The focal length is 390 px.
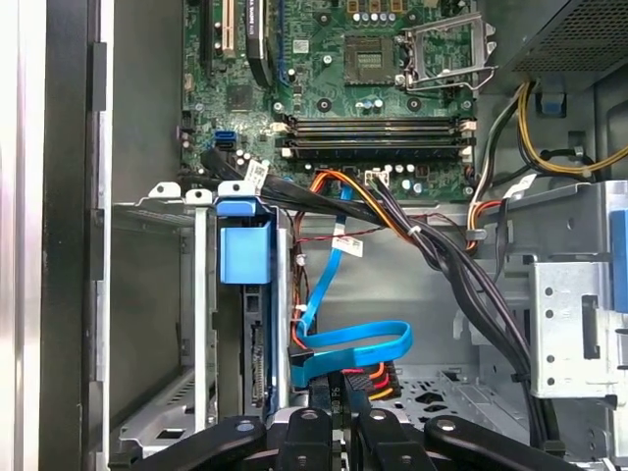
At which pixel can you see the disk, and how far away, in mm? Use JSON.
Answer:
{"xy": [261, 364], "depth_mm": 187}

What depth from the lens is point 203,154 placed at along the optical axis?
0.29m

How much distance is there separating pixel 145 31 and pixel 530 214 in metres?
0.28

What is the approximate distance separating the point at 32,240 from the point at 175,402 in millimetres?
120

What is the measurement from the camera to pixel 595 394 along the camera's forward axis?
0.17 metres

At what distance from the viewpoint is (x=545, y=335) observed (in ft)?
0.57

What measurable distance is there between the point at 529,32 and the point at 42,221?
302mm

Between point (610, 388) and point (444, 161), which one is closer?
point (610, 388)

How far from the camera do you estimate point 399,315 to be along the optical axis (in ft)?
1.10

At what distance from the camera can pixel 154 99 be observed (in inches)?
10.68

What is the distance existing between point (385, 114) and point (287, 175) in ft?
0.32

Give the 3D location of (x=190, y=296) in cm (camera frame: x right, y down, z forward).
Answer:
(-10.5, 4.8, 33.5)

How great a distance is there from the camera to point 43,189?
16.7cm

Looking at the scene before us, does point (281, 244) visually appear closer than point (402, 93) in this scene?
Yes

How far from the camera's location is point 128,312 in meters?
0.24

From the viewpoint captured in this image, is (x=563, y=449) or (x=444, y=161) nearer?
(x=563, y=449)

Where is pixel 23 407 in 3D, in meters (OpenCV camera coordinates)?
(-0.126, 0.072, 0.167)

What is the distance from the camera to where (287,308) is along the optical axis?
19.5 centimetres
